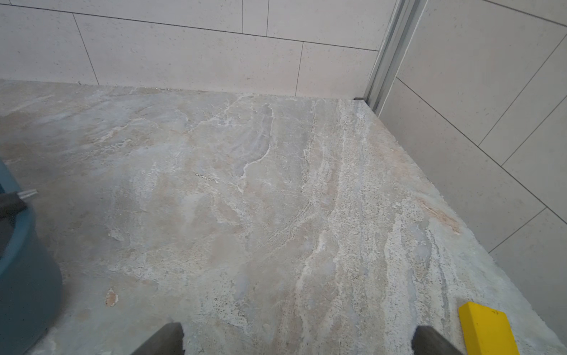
nearer the camera, pixel (166, 197) or the yellow block seen at (491, 341):
the yellow block seen at (491, 341)
nearer the camera, pixel (404, 7) or pixel (212, 192):
pixel (212, 192)
nearer the camera, pixel (223, 337) or pixel (65, 222):
pixel (223, 337)
pixel (202, 271) distance from viewpoint:
7.5 inches
measured depth of pixel (355, 290):
7.5 inches
pixel (355, 290) / the yellow block seen at (491, 341) distance:
4.0 inches
estimated 3D distance, pixel (212, 192) to pixel (404, 7):
15.5 inches
